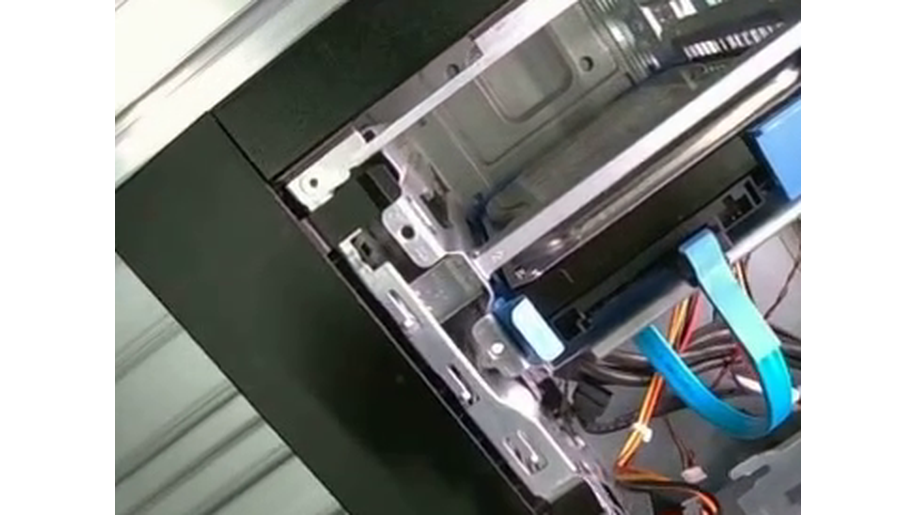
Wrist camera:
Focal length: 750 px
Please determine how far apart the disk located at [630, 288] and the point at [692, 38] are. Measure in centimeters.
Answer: roughly 14.3 cm
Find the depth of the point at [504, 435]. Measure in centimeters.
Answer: roughly 17.6 cm
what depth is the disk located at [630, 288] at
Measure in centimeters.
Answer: roughly 18.6 cm
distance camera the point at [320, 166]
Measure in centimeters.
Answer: roughly 16.4 cm
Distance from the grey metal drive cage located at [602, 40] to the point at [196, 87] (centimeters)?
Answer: roughly 17.5 cm
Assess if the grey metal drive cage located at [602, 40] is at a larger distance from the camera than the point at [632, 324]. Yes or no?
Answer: yes
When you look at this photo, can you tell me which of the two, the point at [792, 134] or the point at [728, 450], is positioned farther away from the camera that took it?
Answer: the point at [728, 450]
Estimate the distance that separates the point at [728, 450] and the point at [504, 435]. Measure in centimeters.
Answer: roughly 22.8 cm
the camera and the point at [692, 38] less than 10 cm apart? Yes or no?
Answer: no
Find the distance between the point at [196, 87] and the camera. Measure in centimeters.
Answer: roughly 32.6 cm
